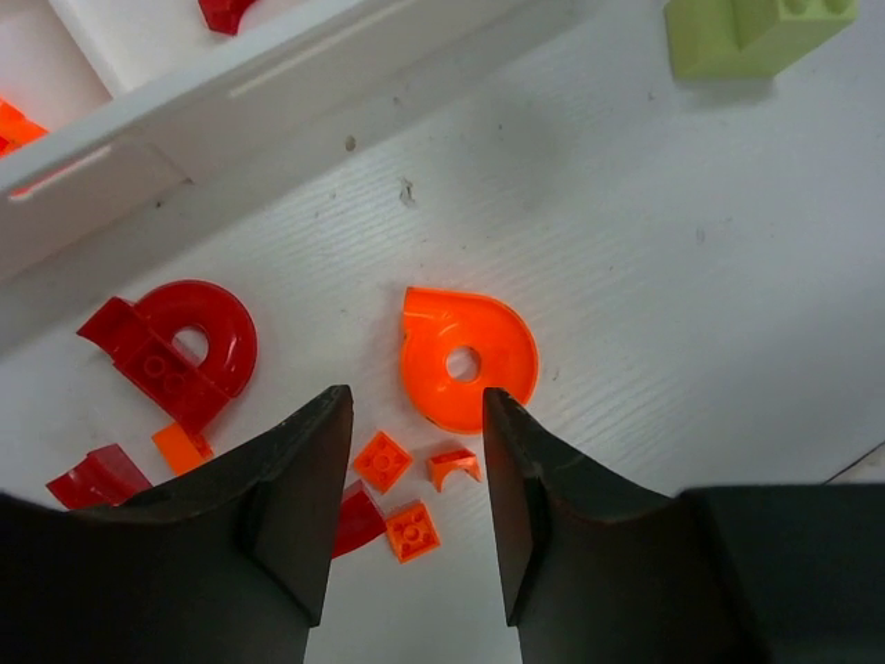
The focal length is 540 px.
[request] Suppose the yellow-green lego seen at x=721, y=38 stays put and the orange rounded lego seen at x=444, y=321 gets nudged away from it. Seen from the camera, does the orange rounded lego seen at x=444, y=321 slide right or left?
1: right
2: left
[reply] 2
[request] Would nudging the red lego seen at x=136, y=332 leftward in the camera's view give it more room from the yellow-green lego seen at x=721, y=38?
1: no
2: yes
[reply] 2
[request] If a tracker's offset is estimated x minus true x (rightward positive), and it put the estimate on the red lego seen at x=136, y=332 when the truth was the orange rounded lego seen at x=444, y=321, is the offset positive or negative?
1: negative
2: positive
[reply] 1
